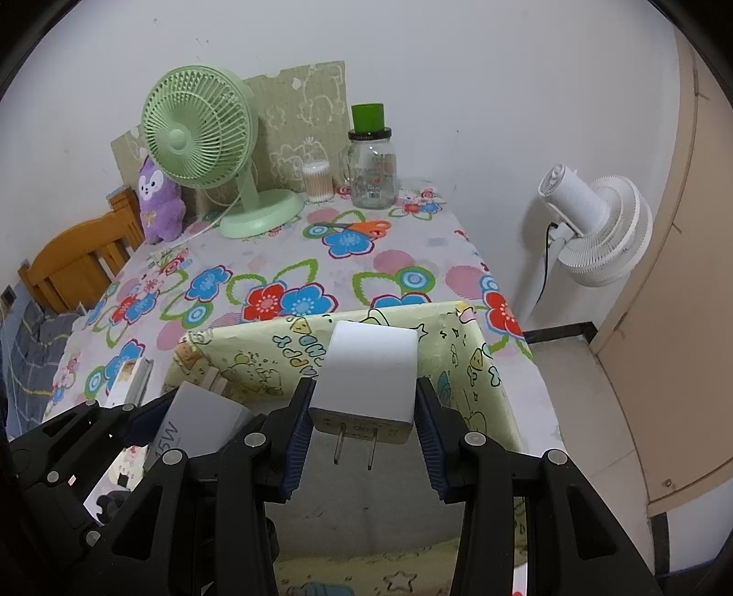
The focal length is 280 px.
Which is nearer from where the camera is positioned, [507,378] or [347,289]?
[507,378]

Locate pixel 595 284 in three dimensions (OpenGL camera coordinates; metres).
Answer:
(0.498, 0.064, -0.453)

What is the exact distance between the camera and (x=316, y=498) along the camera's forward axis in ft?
0.56

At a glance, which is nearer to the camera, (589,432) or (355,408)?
(355,408)

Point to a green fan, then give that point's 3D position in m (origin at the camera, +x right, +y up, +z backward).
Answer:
(202, 133), at (-0.219, 0.245, -0.278)

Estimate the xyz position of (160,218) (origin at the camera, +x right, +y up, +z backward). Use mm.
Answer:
(-433, 203, -461)

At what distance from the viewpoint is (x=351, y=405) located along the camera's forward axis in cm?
9.8

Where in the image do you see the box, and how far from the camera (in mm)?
(257, 353), 178 mm

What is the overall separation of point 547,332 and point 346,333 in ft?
4.04

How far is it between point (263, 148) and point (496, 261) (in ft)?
2.20

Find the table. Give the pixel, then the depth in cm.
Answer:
(321, 257), 38.3 cm

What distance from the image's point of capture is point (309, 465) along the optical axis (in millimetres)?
189

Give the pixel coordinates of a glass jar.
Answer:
(372, 170)

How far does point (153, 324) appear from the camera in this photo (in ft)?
1.06

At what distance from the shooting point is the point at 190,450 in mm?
100

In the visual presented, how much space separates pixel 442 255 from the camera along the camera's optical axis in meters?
0.36

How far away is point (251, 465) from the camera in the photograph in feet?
0.22

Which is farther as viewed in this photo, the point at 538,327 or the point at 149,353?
the point at 538,327

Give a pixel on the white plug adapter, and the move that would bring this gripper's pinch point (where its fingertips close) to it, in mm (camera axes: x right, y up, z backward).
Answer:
(367, 376), offset (0, 13, 22)

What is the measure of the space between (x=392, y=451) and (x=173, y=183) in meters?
0.62

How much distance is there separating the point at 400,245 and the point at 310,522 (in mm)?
345

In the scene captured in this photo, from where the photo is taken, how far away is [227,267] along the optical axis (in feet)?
1.30
